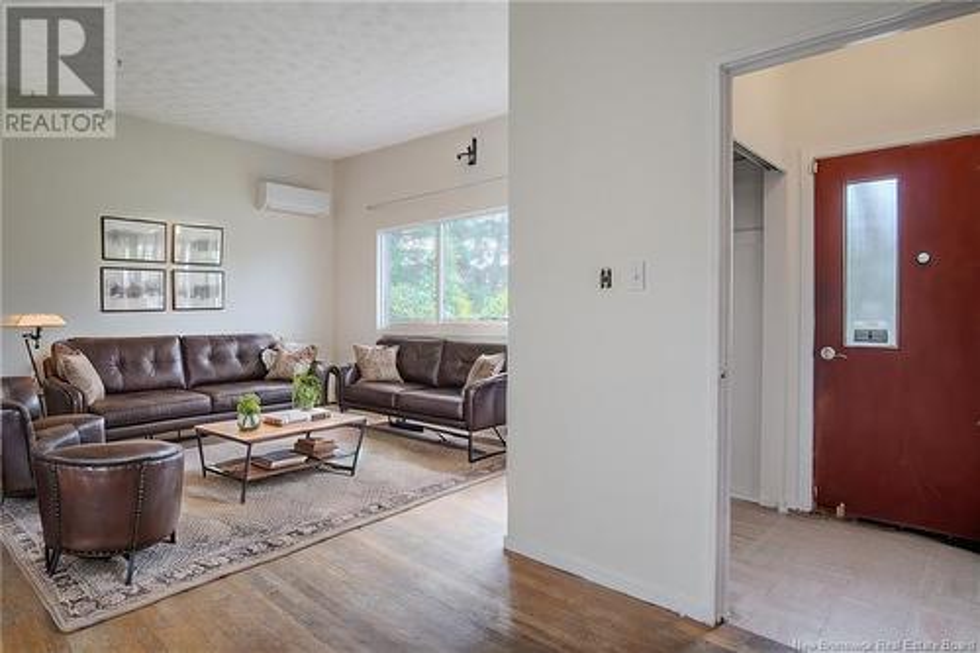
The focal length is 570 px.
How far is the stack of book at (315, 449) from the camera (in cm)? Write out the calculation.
Endpoints: (293, 447), (337, 447)
Real span ≈ 29.5 cm
Apparent span = 337 − 293 = 44 px
Distance from the camera = focal length × real span / apparent span = 570 × 29.5 / 44 = 382.2 cm
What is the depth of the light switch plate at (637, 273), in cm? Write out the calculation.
Endpoints: (636, 260), (636, 291)
Real span ≈ 12.2 cm
Apparent span = 291 − 260 = 31 px
Distance from the camera = focal length × real span / apparent span = 570 × 12.2 / 31 = 224.3 cm
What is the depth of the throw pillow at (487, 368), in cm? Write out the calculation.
Endpoints: (465, 386), (504, 353)
Real span ≈ 41.3 cm
Apparent span = √((504 − 465)² + (386 − 353)²) = 51 px
Distance from the camera = focal length × real span / apparent span = 570 × 41.3 / 51 = 461.6 cm
